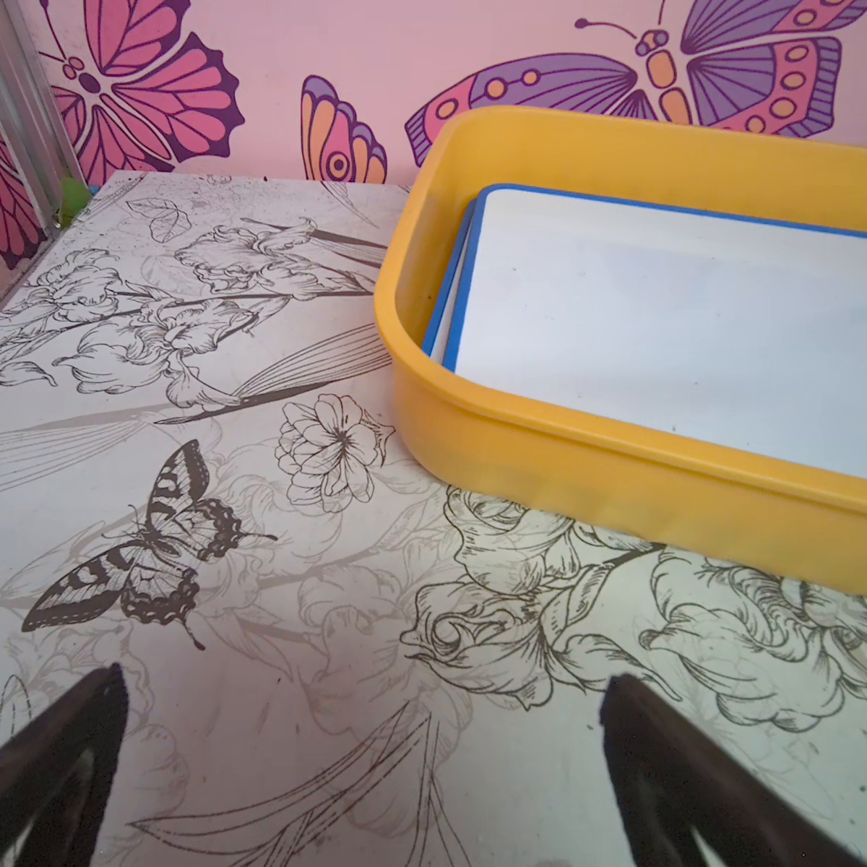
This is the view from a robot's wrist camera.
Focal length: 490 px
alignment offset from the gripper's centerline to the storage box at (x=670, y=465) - 9 cm right and 1 cm up
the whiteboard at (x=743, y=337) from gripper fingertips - 24 cm
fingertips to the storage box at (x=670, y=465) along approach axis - 6 cm
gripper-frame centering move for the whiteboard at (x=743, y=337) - 18 cm right and 2 cm up
